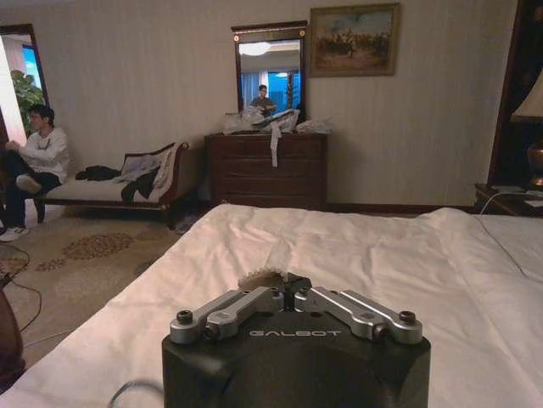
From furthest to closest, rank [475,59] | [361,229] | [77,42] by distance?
1. [77,42]
2. [475,59]
3. [361,229]

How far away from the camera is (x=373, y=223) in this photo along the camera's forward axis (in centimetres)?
156.7

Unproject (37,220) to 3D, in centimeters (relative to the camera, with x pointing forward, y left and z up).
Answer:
(363.6, 253.9, -16.1)

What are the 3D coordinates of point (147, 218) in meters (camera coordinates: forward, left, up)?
(3.669, 1.331, -0.142)

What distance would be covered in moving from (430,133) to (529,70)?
2.960 feet

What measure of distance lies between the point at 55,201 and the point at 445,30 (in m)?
4.212

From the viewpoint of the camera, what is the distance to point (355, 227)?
4.975ft

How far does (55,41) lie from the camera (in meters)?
3.784

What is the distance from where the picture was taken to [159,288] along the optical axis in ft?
3.358

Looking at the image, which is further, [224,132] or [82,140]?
[82,140]

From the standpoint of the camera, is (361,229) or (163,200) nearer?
(361,229)

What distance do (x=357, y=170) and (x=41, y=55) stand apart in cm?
389.1

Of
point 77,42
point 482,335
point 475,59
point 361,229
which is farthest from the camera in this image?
point 77,42

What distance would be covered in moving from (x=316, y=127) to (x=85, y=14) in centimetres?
288.3

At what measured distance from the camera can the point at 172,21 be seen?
11.361 feet

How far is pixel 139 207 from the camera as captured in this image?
3.267 meters

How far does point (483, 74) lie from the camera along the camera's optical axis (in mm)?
3069

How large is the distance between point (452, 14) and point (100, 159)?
4.094 meters

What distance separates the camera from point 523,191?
6.577 ft

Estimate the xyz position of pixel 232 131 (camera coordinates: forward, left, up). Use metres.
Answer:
(3.240, 0.346, 0.728)

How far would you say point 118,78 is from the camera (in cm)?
376.4

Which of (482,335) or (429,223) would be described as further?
(429,223)

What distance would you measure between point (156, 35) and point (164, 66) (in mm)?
321
